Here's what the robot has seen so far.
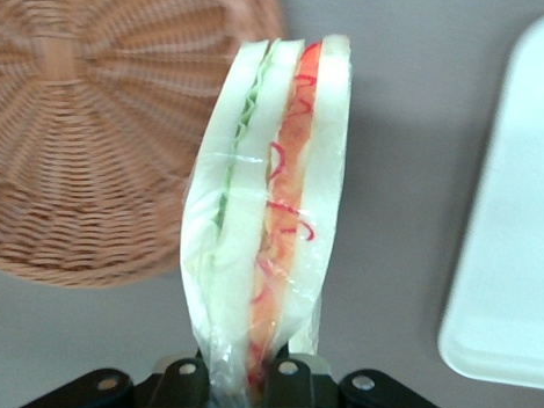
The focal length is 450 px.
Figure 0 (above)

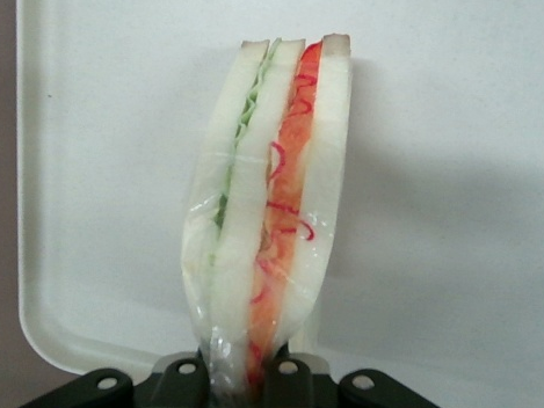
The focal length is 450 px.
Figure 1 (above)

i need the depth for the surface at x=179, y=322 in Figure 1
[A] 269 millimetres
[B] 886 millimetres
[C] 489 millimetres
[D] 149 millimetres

[A] 269 millimetres

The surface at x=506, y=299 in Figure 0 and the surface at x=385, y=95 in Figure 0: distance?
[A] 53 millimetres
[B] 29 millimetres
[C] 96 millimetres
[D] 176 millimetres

[D] 176 millimetres

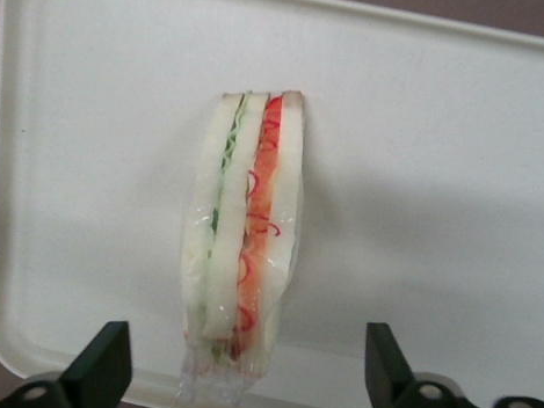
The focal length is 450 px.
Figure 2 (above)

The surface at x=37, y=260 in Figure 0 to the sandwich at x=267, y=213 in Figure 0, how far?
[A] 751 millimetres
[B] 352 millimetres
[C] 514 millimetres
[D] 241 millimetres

[D] 241 millimetres

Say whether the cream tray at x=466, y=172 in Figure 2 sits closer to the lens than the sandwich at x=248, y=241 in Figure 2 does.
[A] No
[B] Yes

[A] No

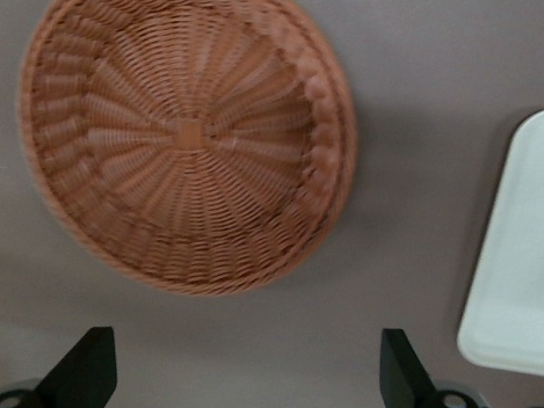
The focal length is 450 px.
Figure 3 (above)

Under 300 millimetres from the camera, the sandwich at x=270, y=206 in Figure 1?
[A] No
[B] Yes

[B] Yes

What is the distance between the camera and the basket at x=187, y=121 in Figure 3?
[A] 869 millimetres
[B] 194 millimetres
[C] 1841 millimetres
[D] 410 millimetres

[D] 410 millimetres

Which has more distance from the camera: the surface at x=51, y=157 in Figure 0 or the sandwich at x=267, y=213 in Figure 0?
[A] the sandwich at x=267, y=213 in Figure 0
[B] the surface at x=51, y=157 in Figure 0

[B] the surface at x=51, y=157 in Figure 0

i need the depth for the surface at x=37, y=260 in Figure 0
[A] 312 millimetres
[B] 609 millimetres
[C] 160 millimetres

[A] 312 millimetres

